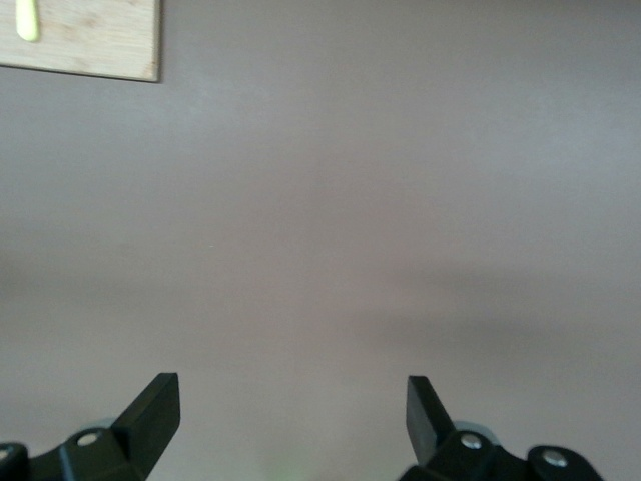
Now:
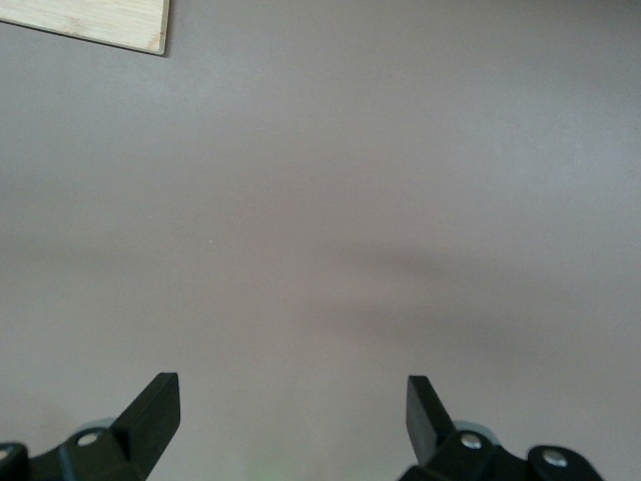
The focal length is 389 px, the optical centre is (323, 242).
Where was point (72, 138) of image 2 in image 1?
[83, 163]
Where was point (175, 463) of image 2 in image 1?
[195, 462]
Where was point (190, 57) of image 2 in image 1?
[181, 81]
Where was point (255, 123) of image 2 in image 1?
[243, 134]
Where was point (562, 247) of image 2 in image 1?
[550, 226]
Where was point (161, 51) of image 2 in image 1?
[155, 78]
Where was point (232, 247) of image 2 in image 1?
[231, 250]
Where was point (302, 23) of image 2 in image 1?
[278, 40]
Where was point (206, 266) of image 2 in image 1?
[209, 269]
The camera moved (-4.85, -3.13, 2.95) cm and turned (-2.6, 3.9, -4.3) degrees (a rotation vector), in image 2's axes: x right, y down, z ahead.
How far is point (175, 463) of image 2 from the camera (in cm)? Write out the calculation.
In image 1: (195, 462)
Lens distortion: small
Without the rotation = (195, 462) rotated by (2.6, -3.9, 4.3) degrees = (153, 434)
Disparity in y = 434 − 463 = -29 px
Pixels from centre = 434 − 242 = 192 px
Depth = (focal length × move down − pixels from centre × move ahead) / disparity = (389 × (-3.13) − 192 × 2.95) / (-29) = (-1217.57 − 566.4) / (-29) = -1783.97 / (-29) = 61.5 cm
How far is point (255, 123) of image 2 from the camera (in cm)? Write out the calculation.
In image 1: (243, 134)
Lens distortion: small
Without the rotation = (243, 134) rotated by (2.6, -3.9, 4.3) degrees = (223, 106)
Disparity in x = 223 − 255 = -32 px
Pixels from centre = 223 − 323 = -100 px
Depth = (focal length × move right − pixels from centre × move ahead) / disparity = (389 × (-4.85) − (-100) × 2.95) / (-32) = (-1886.65 − (-295)) / (-32) = -1591.65 / (-32) = 49.7 cm
